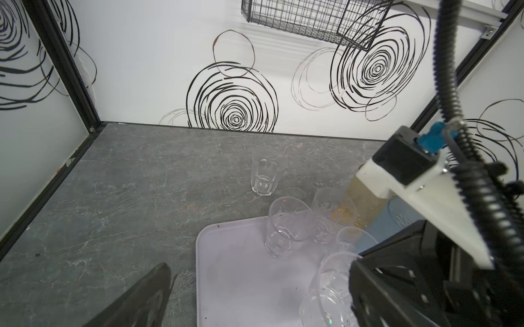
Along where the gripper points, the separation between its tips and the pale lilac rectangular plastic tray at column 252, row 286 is 13.3 cm.
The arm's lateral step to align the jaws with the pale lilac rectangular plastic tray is 1.2 cm to the left.
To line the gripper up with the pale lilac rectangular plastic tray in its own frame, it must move 22.6 cm down.
